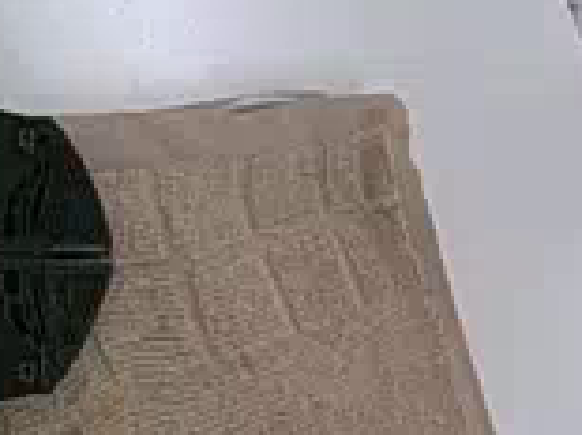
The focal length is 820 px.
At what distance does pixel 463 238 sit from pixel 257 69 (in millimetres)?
107

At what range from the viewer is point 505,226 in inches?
13.41

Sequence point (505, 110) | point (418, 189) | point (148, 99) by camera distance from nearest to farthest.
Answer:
1. point (148, 99)
2. point (418, 189)
3. point (505, 110)

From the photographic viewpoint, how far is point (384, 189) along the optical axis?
0.295 metres

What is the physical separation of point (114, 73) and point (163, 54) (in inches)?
0.76

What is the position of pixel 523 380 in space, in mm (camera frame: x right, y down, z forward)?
(95, 67, 321)

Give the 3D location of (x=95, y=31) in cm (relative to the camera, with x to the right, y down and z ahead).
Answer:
(-5.7, -5.5, 25.0)

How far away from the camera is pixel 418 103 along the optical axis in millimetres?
329

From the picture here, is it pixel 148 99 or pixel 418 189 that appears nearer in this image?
pixel 148 99

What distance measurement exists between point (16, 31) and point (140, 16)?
0.041 metres

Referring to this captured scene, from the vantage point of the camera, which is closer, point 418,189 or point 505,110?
point 418,189

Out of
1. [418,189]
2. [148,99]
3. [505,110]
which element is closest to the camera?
[148,99]

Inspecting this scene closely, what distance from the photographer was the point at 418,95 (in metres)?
0.330

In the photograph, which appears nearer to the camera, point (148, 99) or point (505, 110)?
point (148, 99)

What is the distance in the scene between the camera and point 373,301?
0.276 metres

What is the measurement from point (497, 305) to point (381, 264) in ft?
0.226

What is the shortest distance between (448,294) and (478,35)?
0.133m

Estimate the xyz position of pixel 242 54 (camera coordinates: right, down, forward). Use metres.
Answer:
(-0.016, -0.055, 0.281)

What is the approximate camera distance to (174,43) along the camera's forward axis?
266mm

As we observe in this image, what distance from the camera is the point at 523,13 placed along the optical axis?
39.5 cm

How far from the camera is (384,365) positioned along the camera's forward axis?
270 mm

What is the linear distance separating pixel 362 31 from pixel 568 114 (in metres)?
0.135

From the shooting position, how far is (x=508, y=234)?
1.117 ft
